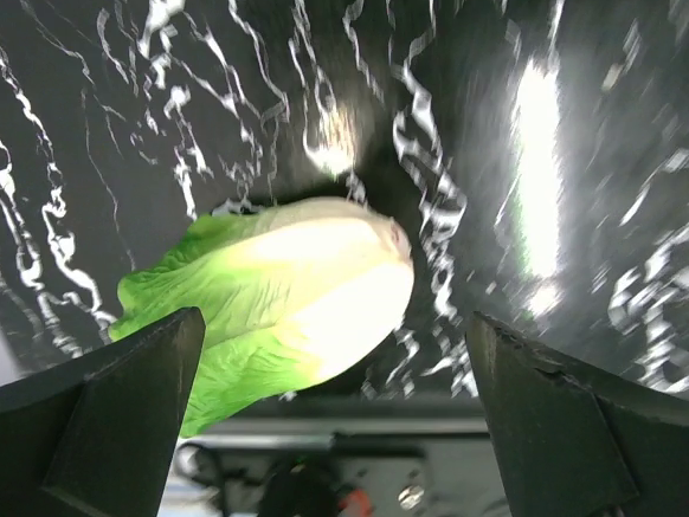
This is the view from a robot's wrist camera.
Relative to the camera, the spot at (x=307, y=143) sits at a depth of 28.2 cm.
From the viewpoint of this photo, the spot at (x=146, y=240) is 32.9 cm away.
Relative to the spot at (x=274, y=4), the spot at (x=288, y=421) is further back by 11.1 cm.
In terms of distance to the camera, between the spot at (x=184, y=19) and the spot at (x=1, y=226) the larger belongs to the spot at (x=1, y=226).
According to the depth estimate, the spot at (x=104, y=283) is 35.1 cm from the camera.
